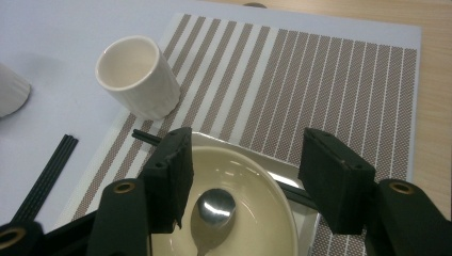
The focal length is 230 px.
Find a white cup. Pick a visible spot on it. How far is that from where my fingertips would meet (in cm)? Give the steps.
Where the fingertips would meet: pixel (244, 141), depth: about 11.2 cm
White cup: pixel (133, 73), depth: about 24.7 cm
Forward = object depth - fingertip depth = 24.7 - 11.2 = 13.5 cm
Right of the fingertips: about -10.7 cm
Down from the fingertips: about -6.6 cm
Straight-line distance = sqrt(forward^2 + right^2 + down^2) = sqrt(13.5^2 + (-10.7)^2 + (-6.6)^2) = 18.4 cm
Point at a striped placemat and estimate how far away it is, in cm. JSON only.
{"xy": [273, 81], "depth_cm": 26.2}
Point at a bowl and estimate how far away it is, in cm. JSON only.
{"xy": [262, 236], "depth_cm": 18.6}
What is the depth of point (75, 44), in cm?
33.7
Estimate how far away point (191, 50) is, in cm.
29.9
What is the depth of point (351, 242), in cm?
19.2
